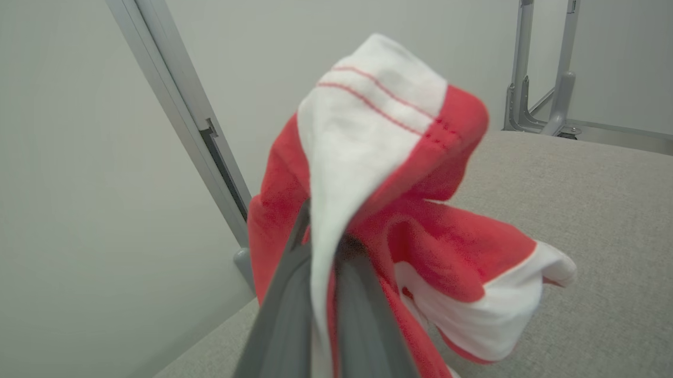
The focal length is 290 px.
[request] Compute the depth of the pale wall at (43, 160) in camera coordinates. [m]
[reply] 0.346 metres
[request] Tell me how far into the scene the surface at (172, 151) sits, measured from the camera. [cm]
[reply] 43.7 centimetres
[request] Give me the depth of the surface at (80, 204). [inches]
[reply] 15.2 inches
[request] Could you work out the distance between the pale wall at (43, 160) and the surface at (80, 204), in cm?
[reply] 7.4 centimetres
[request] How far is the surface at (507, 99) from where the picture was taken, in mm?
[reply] 990 millimetres
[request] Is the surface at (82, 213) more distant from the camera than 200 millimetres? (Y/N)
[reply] Y
